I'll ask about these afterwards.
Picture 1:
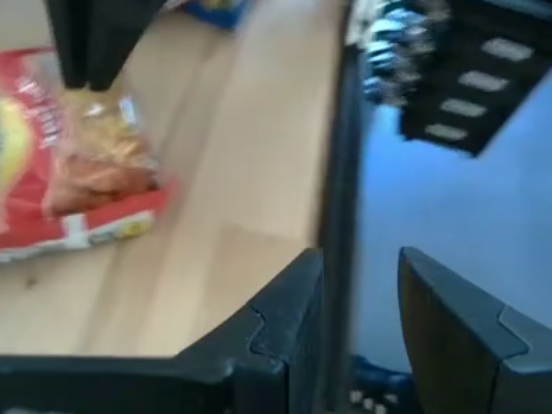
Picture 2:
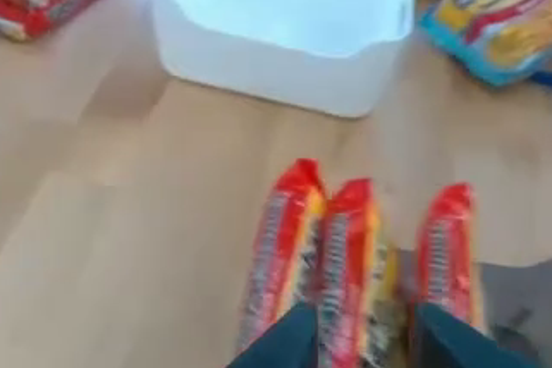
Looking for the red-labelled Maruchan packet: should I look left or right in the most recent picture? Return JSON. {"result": "right"}
